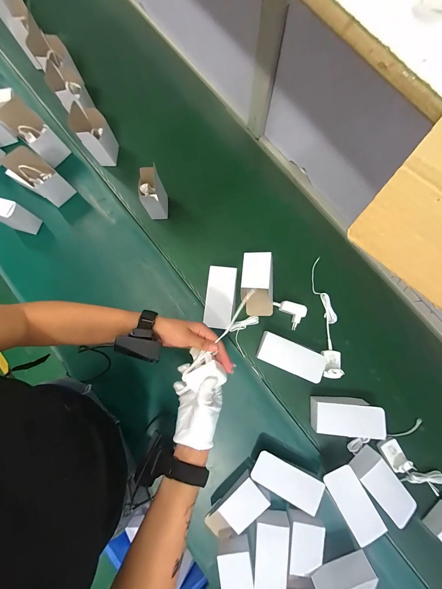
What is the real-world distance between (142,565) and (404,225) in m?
0.462

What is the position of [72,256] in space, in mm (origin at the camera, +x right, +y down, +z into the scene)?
(-412, -106, 677)

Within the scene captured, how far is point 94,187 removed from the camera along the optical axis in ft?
2.195

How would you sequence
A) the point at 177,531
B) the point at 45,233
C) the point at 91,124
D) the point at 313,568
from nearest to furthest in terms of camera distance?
1. the point at 177,531
2. the point at 313,568
3. the point at 91,124
4. the point at 45,233

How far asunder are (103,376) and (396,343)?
2.267 ft

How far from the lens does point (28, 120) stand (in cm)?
57.0

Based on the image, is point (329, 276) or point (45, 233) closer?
point (329, 276)

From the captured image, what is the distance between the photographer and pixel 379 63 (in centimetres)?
19.0

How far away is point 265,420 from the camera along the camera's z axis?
0.565 meters

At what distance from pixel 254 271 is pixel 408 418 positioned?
49.3 centimetres

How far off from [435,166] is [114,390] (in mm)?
636

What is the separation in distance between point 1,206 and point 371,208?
0.724m

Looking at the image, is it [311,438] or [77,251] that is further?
[77,251]

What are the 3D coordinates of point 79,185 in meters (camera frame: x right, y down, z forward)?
(-0.387, -0.299, 0.667)

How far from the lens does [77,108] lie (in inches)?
21.61

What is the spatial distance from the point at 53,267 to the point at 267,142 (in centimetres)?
68.3

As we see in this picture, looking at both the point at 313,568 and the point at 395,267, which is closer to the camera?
the point at 395,267

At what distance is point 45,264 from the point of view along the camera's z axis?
67.3 centimetres

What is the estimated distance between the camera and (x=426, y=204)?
16.5cm

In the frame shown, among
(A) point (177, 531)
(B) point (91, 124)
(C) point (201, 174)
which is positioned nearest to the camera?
(A) point (177, 531)

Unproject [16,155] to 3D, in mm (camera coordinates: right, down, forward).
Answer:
(-457, -311, 547)

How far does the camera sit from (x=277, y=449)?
21.34 inches

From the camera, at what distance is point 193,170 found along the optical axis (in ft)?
3.374
